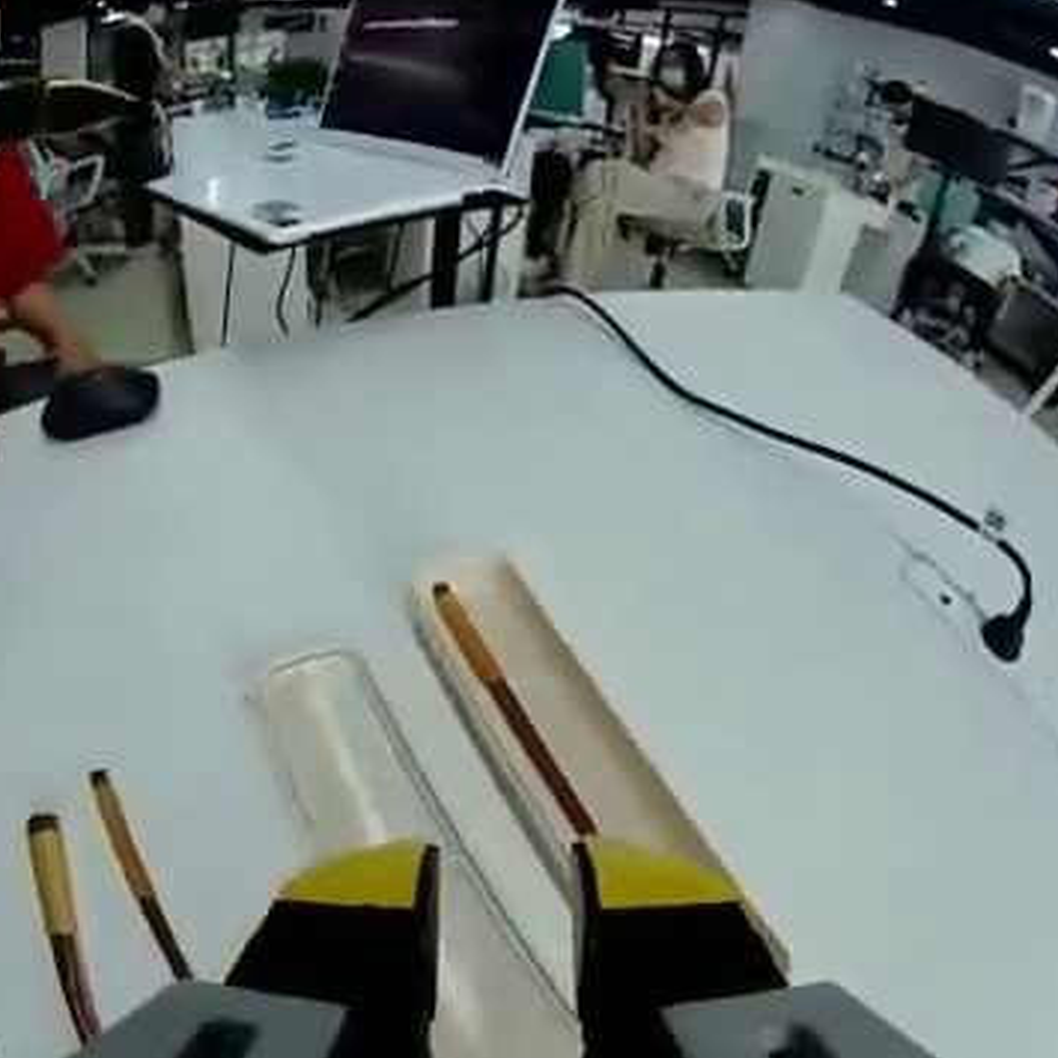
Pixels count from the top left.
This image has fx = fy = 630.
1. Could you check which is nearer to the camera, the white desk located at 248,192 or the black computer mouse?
the black computer mouse
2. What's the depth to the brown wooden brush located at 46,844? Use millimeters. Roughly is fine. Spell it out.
one hundred ninety-three millimetres
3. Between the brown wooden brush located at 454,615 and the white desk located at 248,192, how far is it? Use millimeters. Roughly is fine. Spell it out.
four hundred ninety millimetres
